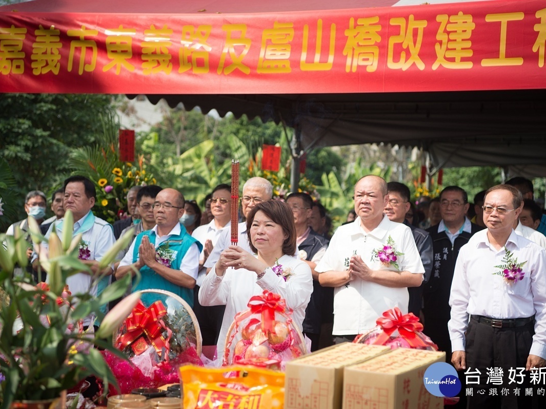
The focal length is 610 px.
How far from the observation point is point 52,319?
1.69 metres

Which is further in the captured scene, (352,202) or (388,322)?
(352,202)

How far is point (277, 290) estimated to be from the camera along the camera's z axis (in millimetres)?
2793

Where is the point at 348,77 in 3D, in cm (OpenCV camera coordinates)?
(47, -79, 375)

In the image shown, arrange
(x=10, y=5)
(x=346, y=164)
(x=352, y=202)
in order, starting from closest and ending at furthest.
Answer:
1. (x=10, y=5)
2. (x=352, y=202)
3. (x=346, y=164)

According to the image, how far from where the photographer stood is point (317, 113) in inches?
265

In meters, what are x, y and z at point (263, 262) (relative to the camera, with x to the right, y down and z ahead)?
(-0.05, 0.27, 2.85)

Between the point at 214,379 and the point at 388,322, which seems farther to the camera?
the point at 388,322

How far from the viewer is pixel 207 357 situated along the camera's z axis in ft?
10.0

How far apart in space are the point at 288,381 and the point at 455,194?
3435 mm

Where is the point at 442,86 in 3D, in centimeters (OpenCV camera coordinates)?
(100, -70, 358)

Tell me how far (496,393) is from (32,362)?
275 centimetres

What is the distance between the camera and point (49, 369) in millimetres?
1669

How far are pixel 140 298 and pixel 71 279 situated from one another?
140 cm

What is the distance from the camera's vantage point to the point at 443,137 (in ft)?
24.4

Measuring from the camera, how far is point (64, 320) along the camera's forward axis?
5.52ft

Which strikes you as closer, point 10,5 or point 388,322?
point 388,322

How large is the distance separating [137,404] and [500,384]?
7.38 ft

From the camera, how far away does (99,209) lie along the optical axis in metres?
6.44

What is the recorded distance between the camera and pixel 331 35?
3.76 m

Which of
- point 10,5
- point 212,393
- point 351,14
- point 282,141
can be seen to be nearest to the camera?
point 212,393

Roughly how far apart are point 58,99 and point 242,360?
993cm

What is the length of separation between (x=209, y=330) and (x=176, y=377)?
79.7 inches
